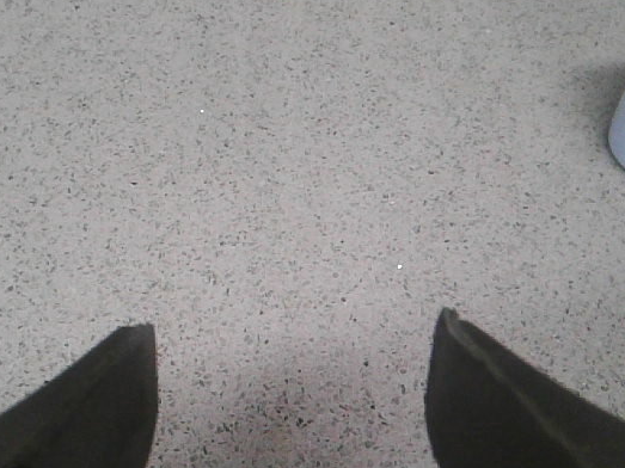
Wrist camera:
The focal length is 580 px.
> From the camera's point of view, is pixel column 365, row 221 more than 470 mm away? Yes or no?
No
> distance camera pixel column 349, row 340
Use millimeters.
281 mm
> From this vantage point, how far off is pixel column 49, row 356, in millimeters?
266 mm
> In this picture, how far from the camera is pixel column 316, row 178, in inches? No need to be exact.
13 in
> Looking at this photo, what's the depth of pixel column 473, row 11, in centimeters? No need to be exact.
40 cm
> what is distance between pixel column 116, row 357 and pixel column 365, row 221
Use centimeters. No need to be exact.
23 cm
